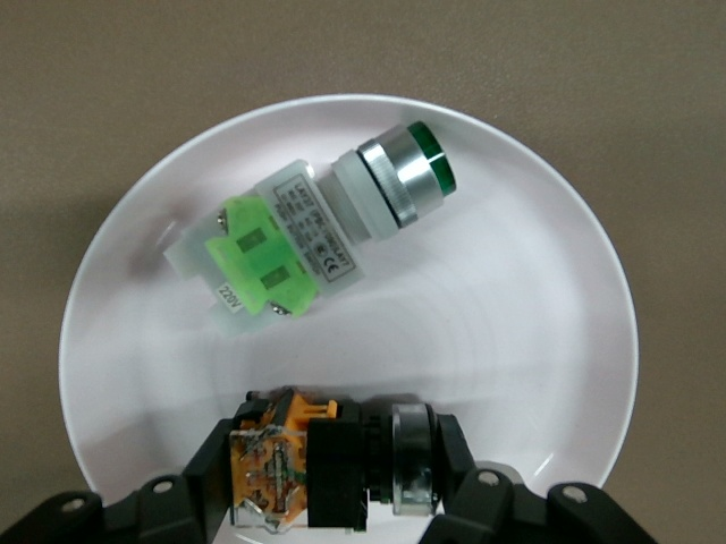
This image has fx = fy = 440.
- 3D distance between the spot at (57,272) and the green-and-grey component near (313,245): 9.5 cm
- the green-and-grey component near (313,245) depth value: 11.7 cm
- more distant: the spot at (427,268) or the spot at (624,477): the spot at (624,477)
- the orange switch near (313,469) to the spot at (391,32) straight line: 13.6 cm
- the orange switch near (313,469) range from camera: 13.0 cm
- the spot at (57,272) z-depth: 14.7 cm
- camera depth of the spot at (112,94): 13.6 cm
